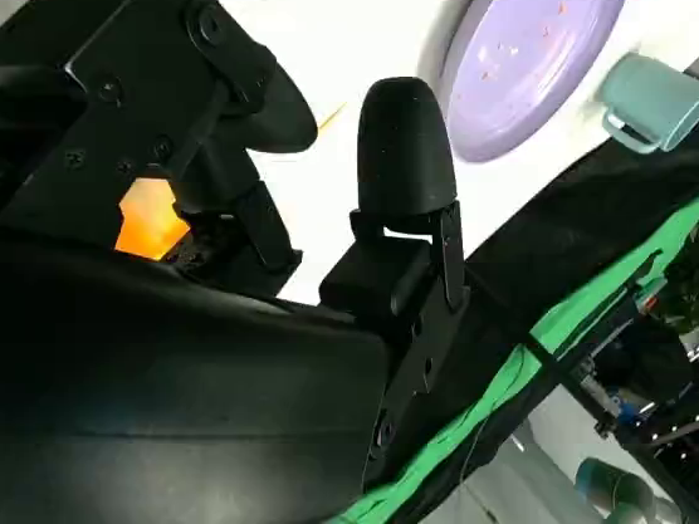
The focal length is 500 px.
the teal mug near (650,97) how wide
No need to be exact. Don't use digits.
eleven centimetres
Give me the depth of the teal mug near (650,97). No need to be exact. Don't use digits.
fifty-one centimetres
